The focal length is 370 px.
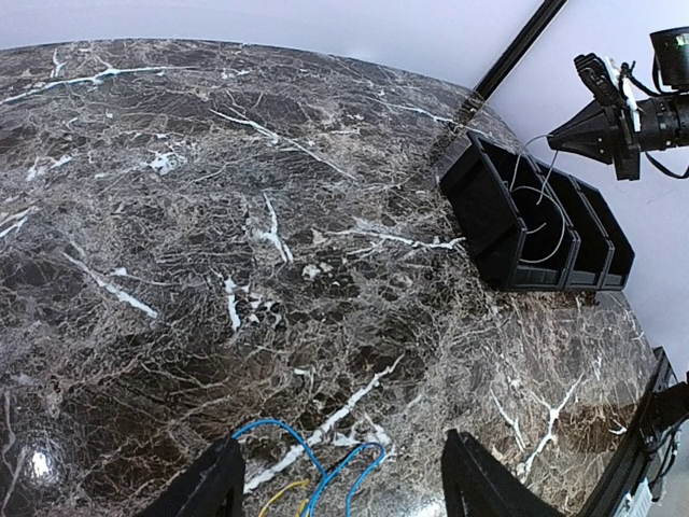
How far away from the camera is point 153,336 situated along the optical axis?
21.3cm

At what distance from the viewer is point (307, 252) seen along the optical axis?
0.30 m

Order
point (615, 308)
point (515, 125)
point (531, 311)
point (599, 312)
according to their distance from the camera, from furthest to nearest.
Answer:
point (515, 125)
point (615, 308)
point (599, 312)
point (531, 311)

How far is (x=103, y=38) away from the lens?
0.37m

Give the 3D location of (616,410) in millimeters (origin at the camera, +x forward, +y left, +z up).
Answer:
(367, -376, -202)

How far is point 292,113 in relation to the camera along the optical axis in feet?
1.30

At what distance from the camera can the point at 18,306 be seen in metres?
0.18

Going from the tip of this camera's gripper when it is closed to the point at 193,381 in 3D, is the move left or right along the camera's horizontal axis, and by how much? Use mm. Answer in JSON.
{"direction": "left", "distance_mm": 91}

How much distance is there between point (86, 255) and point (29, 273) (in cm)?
4.5

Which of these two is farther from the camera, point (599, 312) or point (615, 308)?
point (615, 308)

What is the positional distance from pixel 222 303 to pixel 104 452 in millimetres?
127

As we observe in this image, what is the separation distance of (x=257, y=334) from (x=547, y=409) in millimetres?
299

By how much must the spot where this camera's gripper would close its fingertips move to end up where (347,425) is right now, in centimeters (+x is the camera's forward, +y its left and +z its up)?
(14.2, -0.5, -5.8)

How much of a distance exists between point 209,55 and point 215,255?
0.991ft

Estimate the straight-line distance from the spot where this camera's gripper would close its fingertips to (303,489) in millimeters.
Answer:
140

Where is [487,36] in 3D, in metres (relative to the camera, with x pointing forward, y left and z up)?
(0.657, -0.330, 0.488)

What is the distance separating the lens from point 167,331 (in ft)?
0.72

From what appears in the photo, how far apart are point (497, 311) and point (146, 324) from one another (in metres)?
0.33

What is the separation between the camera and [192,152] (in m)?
0.31

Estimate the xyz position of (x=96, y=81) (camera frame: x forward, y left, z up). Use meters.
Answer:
(0.304, 0.255, 0.190)

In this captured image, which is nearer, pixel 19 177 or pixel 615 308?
pixel 19 177

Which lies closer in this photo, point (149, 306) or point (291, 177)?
point (149, 306)

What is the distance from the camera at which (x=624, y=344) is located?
463mm

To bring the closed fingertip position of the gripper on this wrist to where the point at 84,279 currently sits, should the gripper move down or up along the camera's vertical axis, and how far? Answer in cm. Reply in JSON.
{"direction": "up", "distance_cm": 4.1}

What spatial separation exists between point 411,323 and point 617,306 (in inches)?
18.77

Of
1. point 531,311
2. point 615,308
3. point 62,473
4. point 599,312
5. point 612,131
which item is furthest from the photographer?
point 615,308

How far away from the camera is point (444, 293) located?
1.121ft
